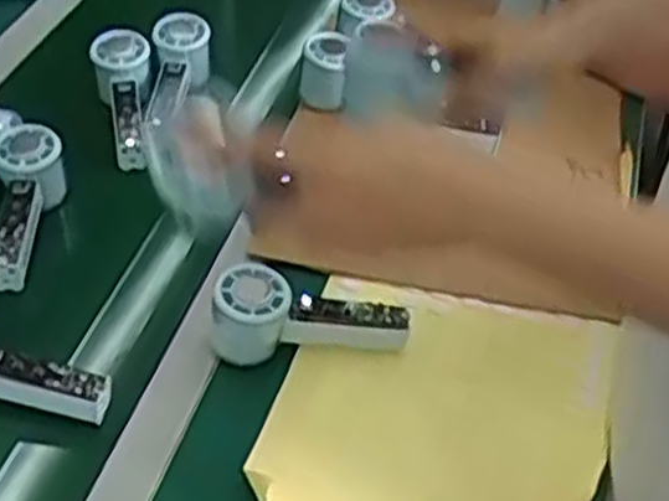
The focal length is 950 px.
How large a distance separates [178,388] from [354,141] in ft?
0.99

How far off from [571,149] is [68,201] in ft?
1.51

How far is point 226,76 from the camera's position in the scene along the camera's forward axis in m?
1.57

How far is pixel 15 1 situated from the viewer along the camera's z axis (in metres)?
1.07

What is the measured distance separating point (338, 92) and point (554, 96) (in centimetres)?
19.5

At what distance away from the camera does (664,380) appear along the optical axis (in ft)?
1.72

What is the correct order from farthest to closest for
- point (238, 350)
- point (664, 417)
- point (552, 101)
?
1. point (552, 101)
2. point (238, 350)
3. point (664, 417)

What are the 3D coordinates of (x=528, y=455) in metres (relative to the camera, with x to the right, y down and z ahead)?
(0.138, 0.146, 0.684)

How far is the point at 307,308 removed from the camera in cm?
70.2

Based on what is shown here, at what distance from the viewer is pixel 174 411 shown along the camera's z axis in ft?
2.44

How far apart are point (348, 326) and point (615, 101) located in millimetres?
385

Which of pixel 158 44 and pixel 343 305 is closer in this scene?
pixel 343 305

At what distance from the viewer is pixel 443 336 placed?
75.4 cm

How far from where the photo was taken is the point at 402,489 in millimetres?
638

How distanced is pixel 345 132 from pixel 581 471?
0.38m

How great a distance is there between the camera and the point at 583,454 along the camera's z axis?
0.68 meters

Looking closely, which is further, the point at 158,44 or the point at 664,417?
the point at 158,44

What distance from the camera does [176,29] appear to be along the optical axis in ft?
3.08

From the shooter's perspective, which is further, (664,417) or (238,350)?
(238,350)

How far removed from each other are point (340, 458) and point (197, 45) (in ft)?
1.51

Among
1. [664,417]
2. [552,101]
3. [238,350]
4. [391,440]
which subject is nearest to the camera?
[664,417]

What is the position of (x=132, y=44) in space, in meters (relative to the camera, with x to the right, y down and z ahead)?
(-0.196, -0.200, 0.912)

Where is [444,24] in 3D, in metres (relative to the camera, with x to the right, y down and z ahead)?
(0.128, -0.264, 1.113)
